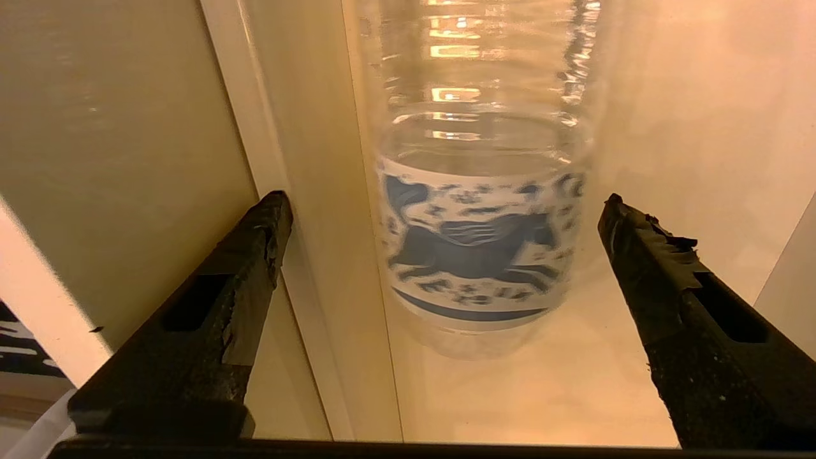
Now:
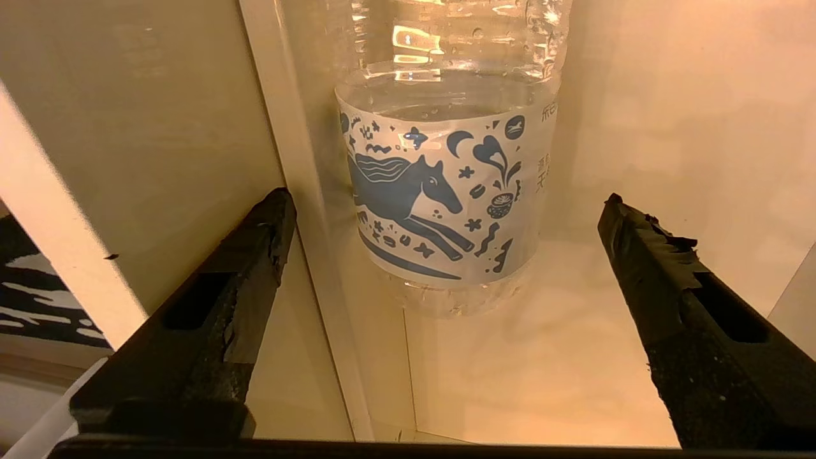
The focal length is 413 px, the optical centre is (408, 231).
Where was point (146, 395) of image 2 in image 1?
on the gripper
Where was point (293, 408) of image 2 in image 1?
out of view
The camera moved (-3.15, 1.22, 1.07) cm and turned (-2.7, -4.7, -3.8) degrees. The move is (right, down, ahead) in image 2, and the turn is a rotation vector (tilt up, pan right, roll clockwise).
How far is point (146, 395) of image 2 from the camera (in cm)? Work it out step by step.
Same point in image 1: it moves with the camera, so can't triangulate
Depth ≈ 5.8 cm
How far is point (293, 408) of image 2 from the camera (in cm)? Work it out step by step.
Same point in image 1: out of view, so can't triangulate
Depth ≈ 14.5 cm
